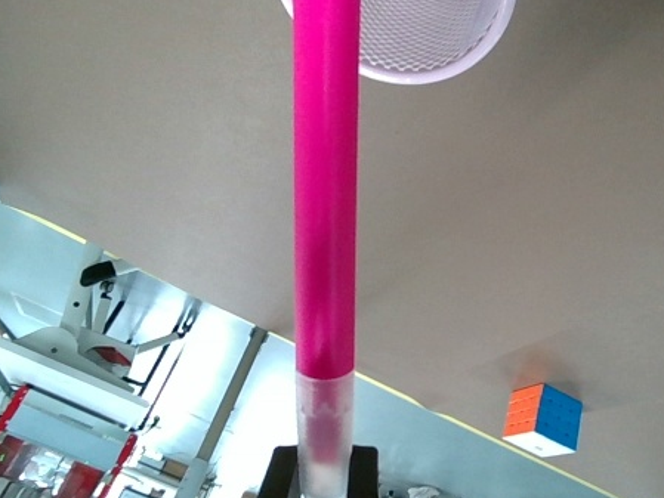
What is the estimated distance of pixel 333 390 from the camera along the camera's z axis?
13.9 centimetres

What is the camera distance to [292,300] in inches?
26.59

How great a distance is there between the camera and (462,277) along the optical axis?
0.512 metres

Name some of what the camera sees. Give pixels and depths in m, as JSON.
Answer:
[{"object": "pink cup", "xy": [444, 6], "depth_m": 0.245}, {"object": "colour cube", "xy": [543, 417], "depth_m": 0.618}, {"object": "pink marker", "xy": [327, 170], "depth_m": 0.119}]

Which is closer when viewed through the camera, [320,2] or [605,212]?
[320,2]

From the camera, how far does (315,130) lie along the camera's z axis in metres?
0.117

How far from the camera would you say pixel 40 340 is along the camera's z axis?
5.365 ft

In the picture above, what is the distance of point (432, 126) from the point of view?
1.231ft

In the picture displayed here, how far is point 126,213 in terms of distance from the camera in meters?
0.627

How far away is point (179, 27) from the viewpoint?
37.7 centimetres

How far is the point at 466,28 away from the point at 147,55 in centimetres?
26.0

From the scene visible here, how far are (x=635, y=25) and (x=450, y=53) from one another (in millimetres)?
116

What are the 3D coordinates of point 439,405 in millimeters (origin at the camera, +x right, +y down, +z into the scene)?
(156, 226, 815)

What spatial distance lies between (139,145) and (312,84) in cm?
43.0

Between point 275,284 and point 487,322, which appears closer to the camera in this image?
point 487,322

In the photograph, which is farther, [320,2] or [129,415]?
[129,415]

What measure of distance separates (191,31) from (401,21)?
18.7 cm

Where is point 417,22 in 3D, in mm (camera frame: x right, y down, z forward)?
(36, -95, 241)
